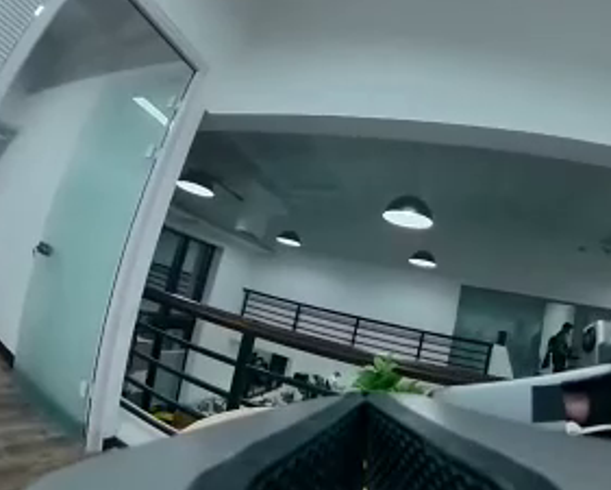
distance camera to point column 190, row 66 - 1.95 m
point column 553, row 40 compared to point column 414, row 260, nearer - point column 553, row 40
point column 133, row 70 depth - 2.01 m
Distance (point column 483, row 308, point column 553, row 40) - 6.65 m
